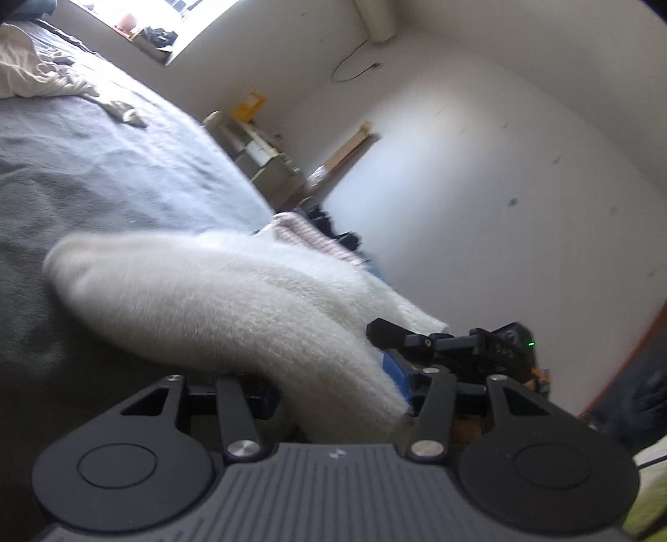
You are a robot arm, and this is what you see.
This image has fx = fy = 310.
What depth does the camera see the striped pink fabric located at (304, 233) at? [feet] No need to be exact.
2 ft.

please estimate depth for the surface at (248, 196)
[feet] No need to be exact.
3 ft.

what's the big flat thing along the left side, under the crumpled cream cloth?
that's a bed with a grey cover on it.

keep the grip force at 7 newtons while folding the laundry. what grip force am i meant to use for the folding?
you should use 7 newtons.

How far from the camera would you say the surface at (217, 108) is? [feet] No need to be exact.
7 ft.

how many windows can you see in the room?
there's one window in view.

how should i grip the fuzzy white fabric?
pinch a fold gently, lift slowly

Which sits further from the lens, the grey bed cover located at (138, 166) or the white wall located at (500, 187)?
The white wall.

